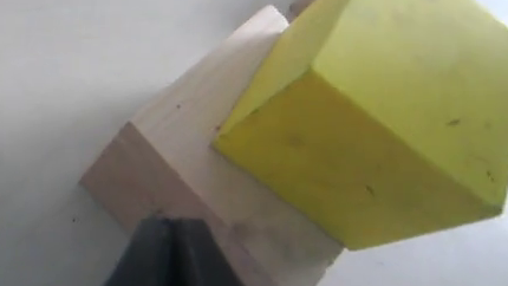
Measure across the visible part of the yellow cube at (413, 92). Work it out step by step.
Physical span ≈ 8.0 cm
Opposite edges: (317, 222), (479, 5)
Apparent span = √((479 − 317)² + (222 − 5)²) = 271 px
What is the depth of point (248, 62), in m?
0.21
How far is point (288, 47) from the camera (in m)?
0.18
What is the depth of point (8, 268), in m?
0.23
